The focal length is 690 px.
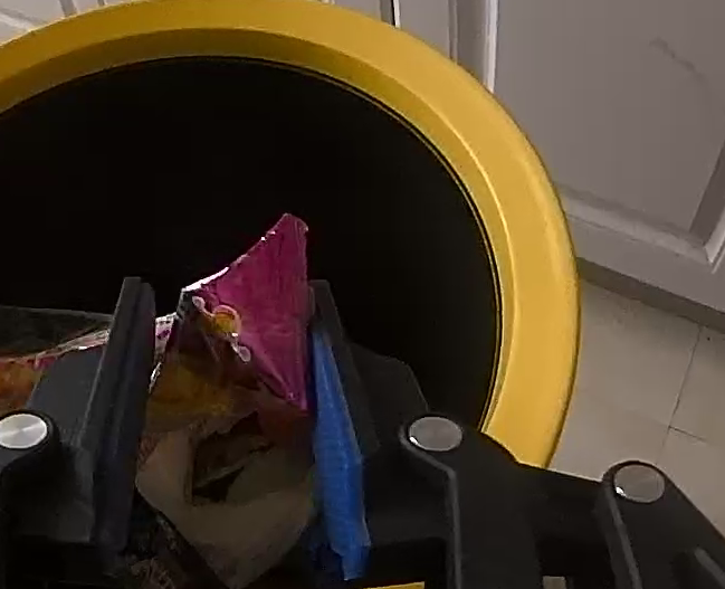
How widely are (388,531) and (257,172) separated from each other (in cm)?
24.3

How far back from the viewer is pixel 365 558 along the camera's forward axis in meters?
0.076

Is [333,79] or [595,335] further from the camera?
[595,335]

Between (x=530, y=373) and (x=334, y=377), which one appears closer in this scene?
(x=334, y=377)

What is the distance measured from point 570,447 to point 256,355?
58.4 centimetres

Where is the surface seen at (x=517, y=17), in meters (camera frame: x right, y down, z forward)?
(0.125, -0.203, 0.486)

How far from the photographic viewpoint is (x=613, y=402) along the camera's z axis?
0.651 m

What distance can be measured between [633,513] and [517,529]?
16 millimetres

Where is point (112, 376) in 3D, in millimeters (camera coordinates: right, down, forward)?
(-34, 12, 91)

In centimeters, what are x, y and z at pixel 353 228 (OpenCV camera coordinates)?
(-0.4, -2.8, 29.5)

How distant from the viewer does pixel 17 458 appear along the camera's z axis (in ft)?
0.235

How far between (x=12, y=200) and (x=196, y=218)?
0.292ft

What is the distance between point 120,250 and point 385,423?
26.7 cm

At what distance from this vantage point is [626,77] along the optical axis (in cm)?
47.9

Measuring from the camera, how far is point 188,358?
11.3 centimetres

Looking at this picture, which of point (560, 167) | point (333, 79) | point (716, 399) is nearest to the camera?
point (333, 79)

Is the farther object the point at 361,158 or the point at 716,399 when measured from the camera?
the point at 716,399

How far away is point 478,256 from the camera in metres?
0.218

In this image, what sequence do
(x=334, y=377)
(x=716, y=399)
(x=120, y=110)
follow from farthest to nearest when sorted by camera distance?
(x=716, y=399) → (x=120, y=110) → (x=334, y=377)

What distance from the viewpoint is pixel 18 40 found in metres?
0.252

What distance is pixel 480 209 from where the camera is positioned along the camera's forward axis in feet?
0.696

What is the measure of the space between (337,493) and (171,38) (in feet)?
0.758

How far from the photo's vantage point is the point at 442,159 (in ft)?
0.743
